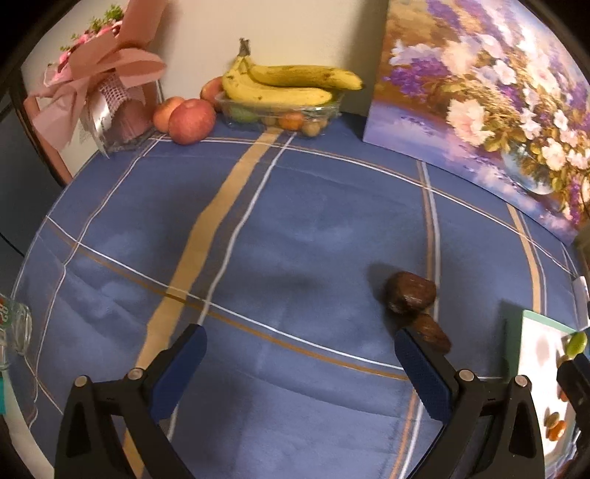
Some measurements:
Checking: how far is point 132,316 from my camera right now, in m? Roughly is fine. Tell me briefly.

From the lens, point 132,316 is about 0.17 m away.

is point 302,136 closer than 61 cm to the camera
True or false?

True

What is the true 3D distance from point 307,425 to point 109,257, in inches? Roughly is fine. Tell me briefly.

Taking depth into account, point 307,425 and point 109,257 are 10 in apart.

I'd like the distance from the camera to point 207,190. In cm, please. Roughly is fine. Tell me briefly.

Point 207,190 lies at roughly 24 cm from the camera.

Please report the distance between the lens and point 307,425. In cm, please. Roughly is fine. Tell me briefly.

The distance from the camera to point 307,425 is 14 cm.

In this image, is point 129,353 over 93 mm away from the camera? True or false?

True

